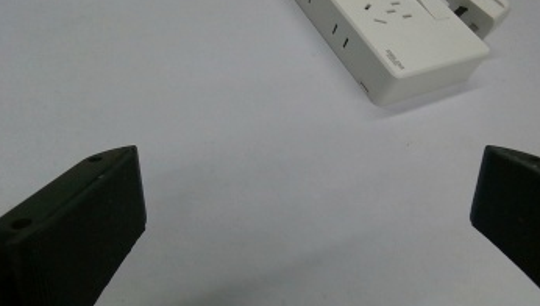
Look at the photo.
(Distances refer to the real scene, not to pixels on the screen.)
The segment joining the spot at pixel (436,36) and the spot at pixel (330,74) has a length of 0.070 metres.
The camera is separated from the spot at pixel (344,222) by 0.155 metres.
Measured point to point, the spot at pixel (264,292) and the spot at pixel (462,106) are 0.172 metres apart.
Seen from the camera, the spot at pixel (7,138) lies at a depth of 0.147 metres.
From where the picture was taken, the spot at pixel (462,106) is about 0.212 metres away.
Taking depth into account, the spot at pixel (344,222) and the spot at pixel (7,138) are 0.150 metres apart.
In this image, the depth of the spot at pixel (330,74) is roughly 0.204 metres.
